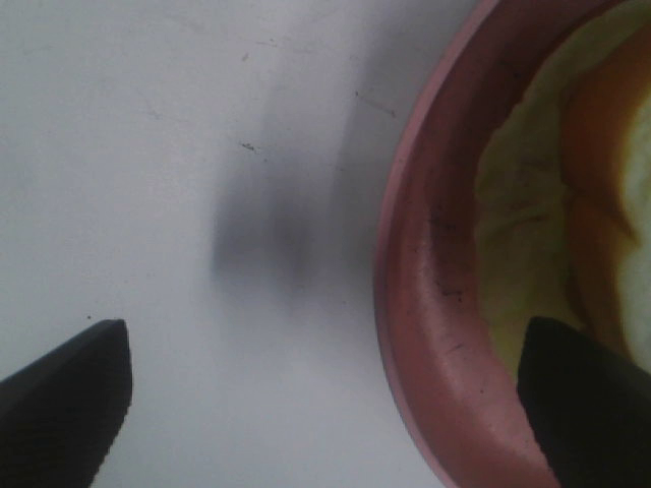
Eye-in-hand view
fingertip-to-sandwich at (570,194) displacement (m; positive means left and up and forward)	[-0.059, +0.035, +0.014]
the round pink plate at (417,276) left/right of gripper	right
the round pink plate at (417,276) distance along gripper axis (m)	0.038
